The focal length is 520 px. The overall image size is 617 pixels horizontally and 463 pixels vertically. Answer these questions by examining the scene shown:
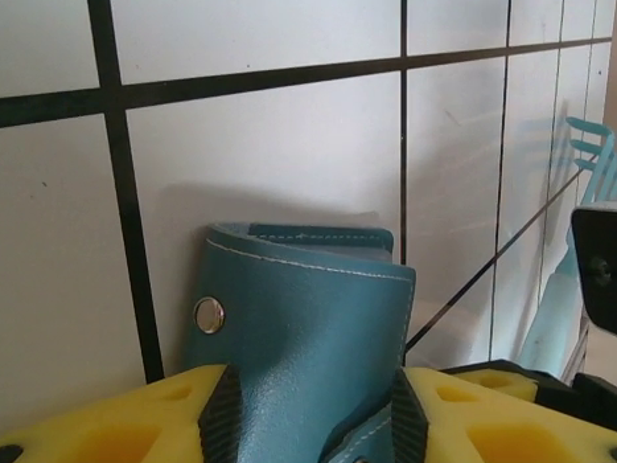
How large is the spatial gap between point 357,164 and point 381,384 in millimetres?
58

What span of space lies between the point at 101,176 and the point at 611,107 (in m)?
0.542

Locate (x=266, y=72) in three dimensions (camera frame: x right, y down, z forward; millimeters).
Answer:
(-9, -34, 109)

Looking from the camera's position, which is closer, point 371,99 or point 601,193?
point 371,99

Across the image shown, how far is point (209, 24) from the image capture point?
95mm

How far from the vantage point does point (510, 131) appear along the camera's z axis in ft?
0.829

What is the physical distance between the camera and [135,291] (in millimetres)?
93

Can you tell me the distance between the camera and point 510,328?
31.1 centimetres

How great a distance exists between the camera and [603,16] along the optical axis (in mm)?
401

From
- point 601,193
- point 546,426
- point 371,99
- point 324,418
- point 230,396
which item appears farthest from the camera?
point 601,193

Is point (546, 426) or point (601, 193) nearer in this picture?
point (546, 426)

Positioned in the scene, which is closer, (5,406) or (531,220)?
(5,406)

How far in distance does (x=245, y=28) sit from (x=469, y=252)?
6.38 inches

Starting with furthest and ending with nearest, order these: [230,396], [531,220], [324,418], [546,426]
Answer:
[531,220] > [324,418] > [230,396] > [546,426]

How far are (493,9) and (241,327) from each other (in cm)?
17.8

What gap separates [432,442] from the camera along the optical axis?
0.229ft

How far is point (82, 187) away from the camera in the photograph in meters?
0.081

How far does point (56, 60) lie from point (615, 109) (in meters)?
0.550

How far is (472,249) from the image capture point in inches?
9.24

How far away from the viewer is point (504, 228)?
270 mm

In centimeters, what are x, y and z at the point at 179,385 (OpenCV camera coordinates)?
(-2.0, 2.4, 8.3)

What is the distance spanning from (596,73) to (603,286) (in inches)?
12.44

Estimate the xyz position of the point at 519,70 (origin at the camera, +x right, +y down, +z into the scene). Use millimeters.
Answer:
(103, -78, 249)
